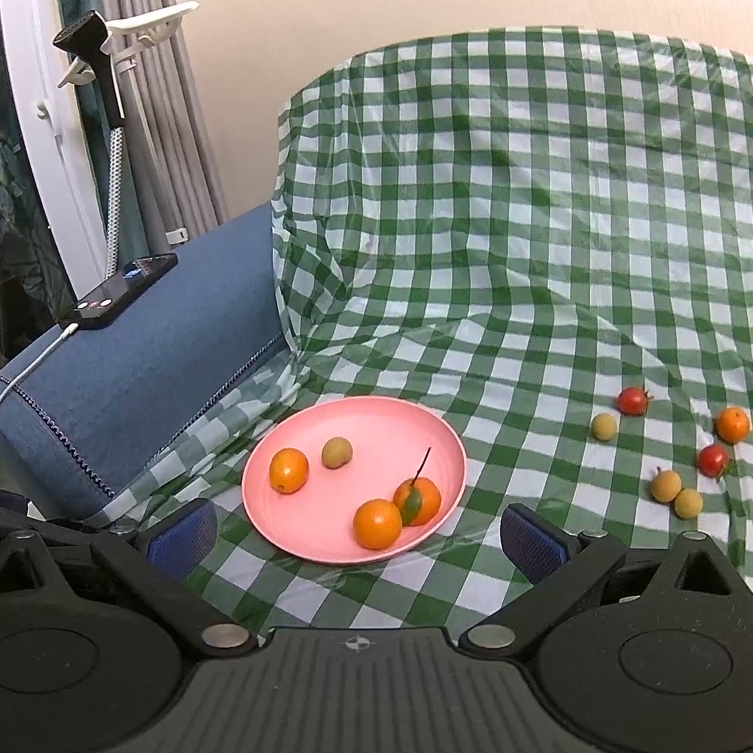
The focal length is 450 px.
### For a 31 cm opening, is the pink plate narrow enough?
Yes.

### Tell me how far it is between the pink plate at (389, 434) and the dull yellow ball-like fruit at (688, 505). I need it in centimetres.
28.8

